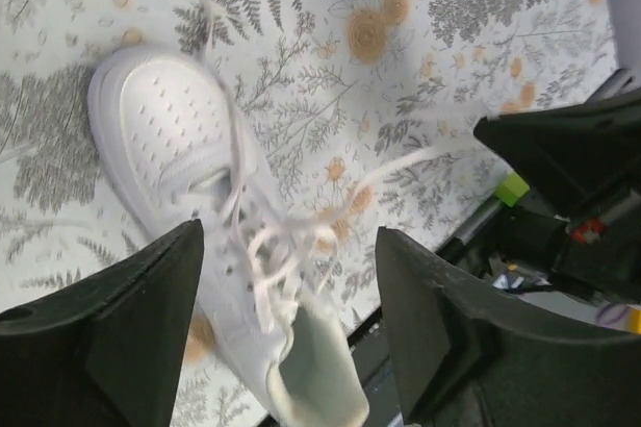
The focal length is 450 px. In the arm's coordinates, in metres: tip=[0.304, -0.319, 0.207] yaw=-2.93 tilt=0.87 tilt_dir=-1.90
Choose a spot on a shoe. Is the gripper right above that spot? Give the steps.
Shoe: at (177, 135)
Going straight down, the gripper lands at: (180, 185)
Gap right in the image ≈ 0.002 m
Gap up in the image ≈ 0.027 m
Image right, in the arm's axes = (cos(yaw), sin(yaw)) = (cos(-2.93), sin(-2.93)) = (-0.978, -0.210)
Image up, in the arm's axes = (-sin(yaw), cos(yaw)) = (0.210, -0.978)
Move = gap right × image right + gap up × image up = 0.002 × (-0.978, -0.210) + 0.027 × (0.210, -0.978) = (0.004, -0.027) m
Goal = tip + move = (0.304, -0.319) + (0.004, -0.027) = (0.308, -0.346) m
Length of the move = √(0.004² + (-0.027)²) = 0.027 m
Lined up (within 0.02 m)? 0.027 ≥ 0.02, so no
